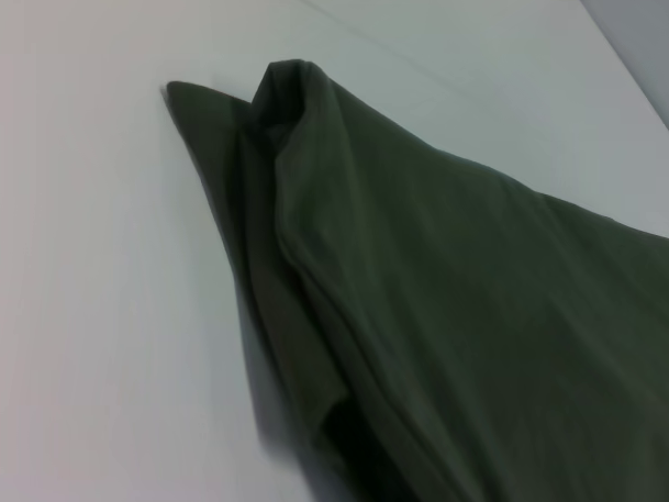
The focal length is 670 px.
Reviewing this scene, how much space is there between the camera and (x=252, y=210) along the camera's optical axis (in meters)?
0.245

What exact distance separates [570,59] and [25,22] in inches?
28.69

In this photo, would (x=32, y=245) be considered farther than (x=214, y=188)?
No

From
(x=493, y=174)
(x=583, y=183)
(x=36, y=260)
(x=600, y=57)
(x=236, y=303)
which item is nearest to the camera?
(x=36, y=260)

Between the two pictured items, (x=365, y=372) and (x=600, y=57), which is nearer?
(x=365, y=372)

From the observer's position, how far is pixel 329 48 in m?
0.390

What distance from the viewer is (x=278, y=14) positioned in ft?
1.229

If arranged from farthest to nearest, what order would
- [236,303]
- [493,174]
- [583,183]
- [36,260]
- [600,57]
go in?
[600,57]
[583,183]
[493,174]
[236,303]
[36,260]

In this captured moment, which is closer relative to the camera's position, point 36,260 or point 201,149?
point 36,260

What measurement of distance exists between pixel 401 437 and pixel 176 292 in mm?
88

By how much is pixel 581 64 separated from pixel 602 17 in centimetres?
31.6

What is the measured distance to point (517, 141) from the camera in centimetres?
51.8

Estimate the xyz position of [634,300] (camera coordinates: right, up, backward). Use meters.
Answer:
(0.202, -0.033, -0.456)

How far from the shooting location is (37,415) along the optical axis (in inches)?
6.43

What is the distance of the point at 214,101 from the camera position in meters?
0.272

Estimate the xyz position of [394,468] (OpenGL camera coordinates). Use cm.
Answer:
(2.0, -7.1, -22.0)

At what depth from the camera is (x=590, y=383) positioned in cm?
34.2

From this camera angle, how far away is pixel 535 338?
328mm

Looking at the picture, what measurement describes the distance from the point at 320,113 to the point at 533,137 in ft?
1.026

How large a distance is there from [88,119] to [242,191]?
0.193ft

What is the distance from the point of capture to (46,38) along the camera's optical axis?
0.792ft

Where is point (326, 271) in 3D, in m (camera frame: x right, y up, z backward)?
(-0.003, -0.008, -0.243)

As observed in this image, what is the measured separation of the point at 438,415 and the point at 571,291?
0.177m
